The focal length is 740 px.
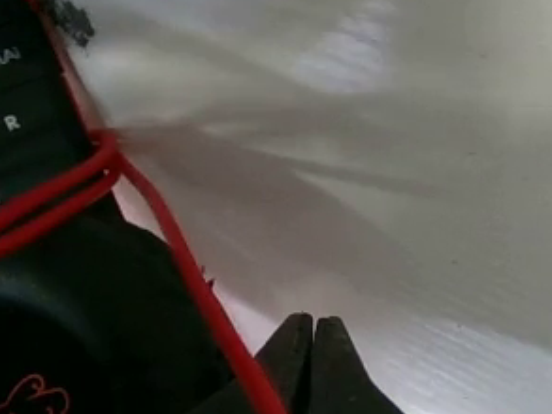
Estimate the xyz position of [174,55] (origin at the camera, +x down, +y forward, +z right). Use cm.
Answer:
(-3.0, 15.2, -2.0)

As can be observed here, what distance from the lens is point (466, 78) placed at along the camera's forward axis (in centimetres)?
11.0

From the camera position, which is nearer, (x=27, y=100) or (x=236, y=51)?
(x=236, y=51)

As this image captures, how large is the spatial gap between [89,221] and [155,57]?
0.037 meters

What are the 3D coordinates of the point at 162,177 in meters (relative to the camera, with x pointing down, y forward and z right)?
(-0.007, 0.179, -0.026)

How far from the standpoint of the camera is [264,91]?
141 millimetres

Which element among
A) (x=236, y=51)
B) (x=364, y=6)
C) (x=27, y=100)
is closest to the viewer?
(x=364, y=6)

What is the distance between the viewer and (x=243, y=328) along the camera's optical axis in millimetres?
194

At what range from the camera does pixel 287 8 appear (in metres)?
0.126

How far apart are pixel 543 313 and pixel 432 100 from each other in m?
0.043

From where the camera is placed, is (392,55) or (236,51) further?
(236,51)

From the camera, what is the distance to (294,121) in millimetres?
140

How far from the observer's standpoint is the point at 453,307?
0.139m

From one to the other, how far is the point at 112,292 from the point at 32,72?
0.174 feet

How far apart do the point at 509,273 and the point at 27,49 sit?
110 mm

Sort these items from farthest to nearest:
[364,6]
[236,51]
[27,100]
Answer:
[27,100] > [236,51] > [364,6]

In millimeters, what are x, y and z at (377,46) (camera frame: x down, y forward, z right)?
(-26, 118, 16)

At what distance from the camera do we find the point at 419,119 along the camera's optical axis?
12.1 cm

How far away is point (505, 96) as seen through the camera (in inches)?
4.25

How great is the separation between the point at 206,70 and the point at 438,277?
0.060 m

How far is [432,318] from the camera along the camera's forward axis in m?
0.145

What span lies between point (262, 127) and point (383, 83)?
0.106ft
